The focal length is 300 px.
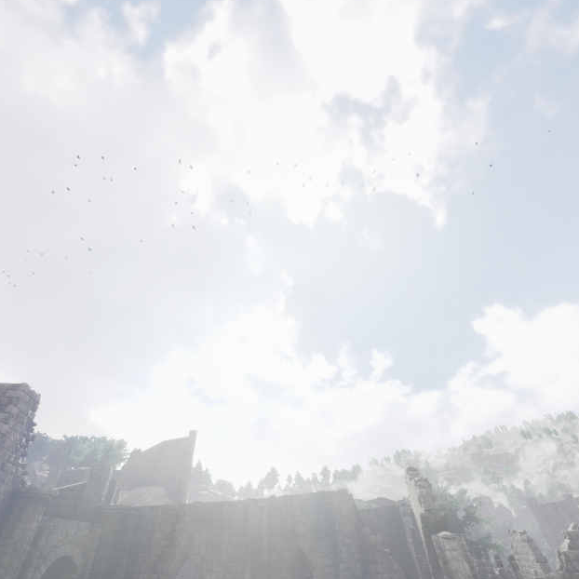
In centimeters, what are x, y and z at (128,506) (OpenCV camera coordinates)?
(-1166, 1594, 2130)

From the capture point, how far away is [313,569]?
1733 centimetres

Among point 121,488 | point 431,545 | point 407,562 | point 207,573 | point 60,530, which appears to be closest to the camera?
point 431,545

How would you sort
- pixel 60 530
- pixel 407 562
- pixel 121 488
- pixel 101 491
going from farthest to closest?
pixel 121 488, pixel 407 562, pixel 101 491, pixel 60 530

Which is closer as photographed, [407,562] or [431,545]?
[431,545]

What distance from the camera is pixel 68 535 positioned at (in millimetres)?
17388

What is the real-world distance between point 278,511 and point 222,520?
393 cm

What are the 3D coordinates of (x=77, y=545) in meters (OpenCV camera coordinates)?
(-12.92, 15.72, 17.84)

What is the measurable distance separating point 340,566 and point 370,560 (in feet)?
5.94

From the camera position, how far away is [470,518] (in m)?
39.2

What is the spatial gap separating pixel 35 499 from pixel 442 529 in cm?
2001

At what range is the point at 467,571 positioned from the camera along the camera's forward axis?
29.9 feet

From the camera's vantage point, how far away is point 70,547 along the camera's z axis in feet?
56.7

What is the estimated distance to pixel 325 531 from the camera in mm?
18345

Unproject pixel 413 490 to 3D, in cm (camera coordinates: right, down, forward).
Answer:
(585, 957, 1395)

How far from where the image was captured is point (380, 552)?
17.2 meters

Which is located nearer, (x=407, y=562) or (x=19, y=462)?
(x=19, y=462)

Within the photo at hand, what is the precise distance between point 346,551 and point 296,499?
13.1 feet

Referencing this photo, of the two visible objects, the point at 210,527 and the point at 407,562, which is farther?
the point at 407,562

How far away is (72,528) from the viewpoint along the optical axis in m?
17.7

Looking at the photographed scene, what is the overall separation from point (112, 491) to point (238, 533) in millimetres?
13582

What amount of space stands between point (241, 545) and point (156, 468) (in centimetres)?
3991

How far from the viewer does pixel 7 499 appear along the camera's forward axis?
1507 centimetres
